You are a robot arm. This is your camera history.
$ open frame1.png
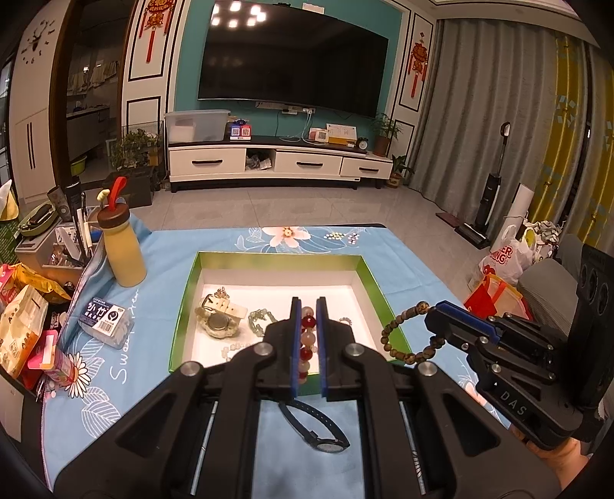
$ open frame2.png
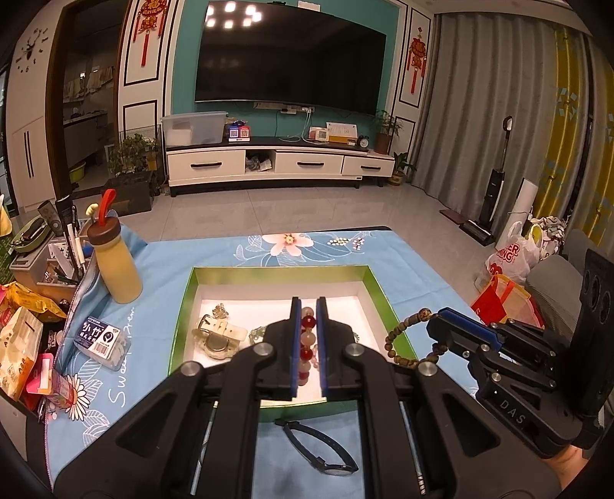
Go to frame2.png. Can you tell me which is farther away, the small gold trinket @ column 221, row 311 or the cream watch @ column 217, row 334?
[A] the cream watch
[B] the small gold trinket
B

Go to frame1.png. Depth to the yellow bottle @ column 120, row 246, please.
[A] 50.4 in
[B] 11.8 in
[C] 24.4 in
B

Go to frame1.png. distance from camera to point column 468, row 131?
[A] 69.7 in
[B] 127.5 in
A

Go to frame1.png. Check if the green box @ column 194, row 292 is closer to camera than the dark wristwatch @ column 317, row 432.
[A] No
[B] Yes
A

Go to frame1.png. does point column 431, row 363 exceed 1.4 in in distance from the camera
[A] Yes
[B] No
A

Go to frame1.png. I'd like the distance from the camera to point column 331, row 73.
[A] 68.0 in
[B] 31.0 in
A

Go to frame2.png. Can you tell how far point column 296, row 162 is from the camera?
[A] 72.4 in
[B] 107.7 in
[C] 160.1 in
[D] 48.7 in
A

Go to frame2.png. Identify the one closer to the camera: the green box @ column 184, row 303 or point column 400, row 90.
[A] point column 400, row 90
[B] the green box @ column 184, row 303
B

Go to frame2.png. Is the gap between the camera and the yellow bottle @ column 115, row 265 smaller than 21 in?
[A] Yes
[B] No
A

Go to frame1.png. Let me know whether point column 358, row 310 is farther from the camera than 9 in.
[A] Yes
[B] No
A

